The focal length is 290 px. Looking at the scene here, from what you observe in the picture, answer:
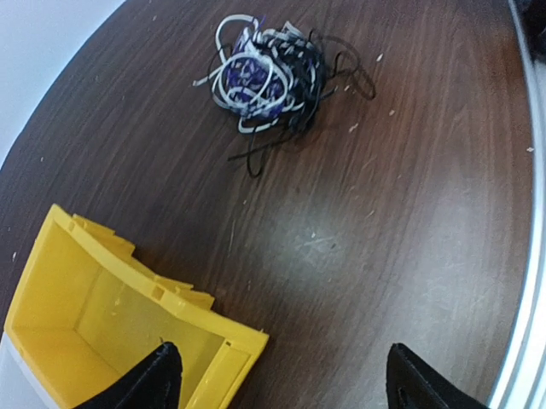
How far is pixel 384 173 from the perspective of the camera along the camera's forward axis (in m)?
0.223

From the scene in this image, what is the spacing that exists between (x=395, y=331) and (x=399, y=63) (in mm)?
259

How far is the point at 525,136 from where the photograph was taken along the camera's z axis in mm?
211

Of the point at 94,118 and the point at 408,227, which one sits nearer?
the point at 408,227

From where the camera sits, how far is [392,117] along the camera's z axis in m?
0.239

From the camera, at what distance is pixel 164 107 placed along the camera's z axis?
285 mm

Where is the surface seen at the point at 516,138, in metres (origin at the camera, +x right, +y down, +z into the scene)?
(0.235, -0.074, 0.213)

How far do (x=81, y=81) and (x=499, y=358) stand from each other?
610 mm

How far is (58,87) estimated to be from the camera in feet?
1.177

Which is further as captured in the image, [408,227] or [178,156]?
[178,156]

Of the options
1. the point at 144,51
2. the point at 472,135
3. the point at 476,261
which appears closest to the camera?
the point at 476,261

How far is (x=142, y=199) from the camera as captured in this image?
0.251 metres

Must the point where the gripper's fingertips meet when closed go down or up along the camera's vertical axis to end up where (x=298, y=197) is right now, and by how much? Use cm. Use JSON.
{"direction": "up", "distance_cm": 6.6}

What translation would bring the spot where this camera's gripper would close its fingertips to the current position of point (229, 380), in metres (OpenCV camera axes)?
(-0.033, 0.053, 0.066)

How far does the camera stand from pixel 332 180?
0.228m

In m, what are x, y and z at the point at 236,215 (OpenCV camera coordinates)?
(-0.035, 0.002, 0.231)

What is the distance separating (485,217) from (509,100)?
15.0 cm

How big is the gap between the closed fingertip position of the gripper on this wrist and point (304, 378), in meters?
0.114

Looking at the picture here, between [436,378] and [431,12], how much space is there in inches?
16.34

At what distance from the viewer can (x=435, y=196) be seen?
8.27 inches

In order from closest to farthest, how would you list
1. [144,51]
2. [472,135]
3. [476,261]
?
[476,261] → [472,135] → [144,51]

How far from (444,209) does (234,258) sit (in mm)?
172

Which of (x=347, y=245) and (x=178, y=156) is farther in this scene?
(x=178, y=156)

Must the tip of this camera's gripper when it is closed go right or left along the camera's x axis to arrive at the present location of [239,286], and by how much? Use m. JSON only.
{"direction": "left", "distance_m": 0.032}

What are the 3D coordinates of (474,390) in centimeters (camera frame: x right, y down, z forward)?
(14.9, 13.6, 15.7)

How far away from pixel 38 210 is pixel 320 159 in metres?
0.345

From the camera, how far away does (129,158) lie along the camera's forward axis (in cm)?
27.0
